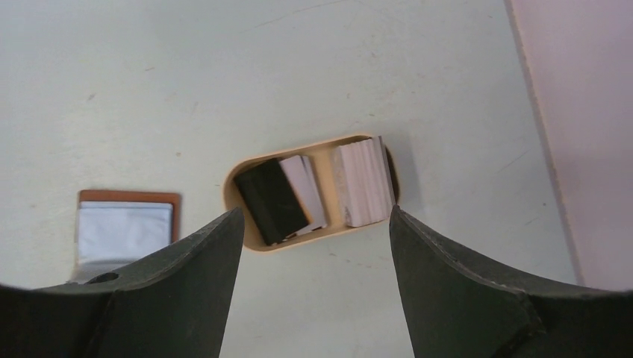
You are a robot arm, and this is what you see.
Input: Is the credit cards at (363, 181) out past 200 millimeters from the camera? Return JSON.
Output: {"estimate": true}
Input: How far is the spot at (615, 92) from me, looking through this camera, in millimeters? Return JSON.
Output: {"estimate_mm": 341}
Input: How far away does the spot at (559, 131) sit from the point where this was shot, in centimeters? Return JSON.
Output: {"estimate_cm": 41.4}
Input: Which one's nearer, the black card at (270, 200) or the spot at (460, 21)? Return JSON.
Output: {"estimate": "black card at (270, 200)"}
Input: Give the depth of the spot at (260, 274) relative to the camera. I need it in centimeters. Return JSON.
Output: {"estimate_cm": 37.1}
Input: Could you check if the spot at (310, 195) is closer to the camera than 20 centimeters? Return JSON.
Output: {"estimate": false}
